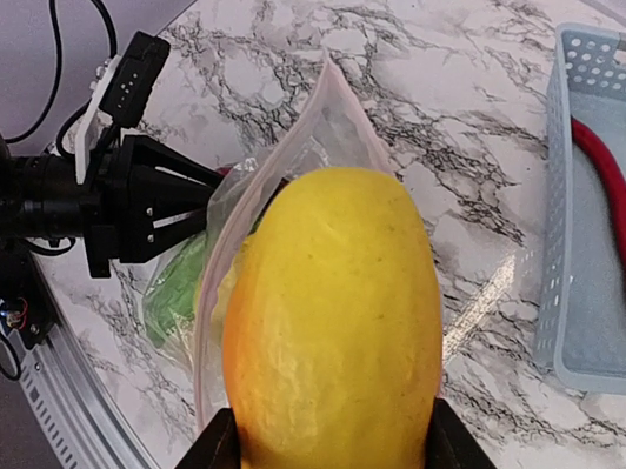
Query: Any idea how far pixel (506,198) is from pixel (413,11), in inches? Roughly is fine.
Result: 10 in
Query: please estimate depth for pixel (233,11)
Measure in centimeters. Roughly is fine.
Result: 49 cm
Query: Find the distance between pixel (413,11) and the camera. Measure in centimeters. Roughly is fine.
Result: 41 cm
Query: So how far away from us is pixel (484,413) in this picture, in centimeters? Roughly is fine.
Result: 28 cm
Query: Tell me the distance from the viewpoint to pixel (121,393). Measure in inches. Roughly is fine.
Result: 14 in
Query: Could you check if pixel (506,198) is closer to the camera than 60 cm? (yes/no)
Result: yes
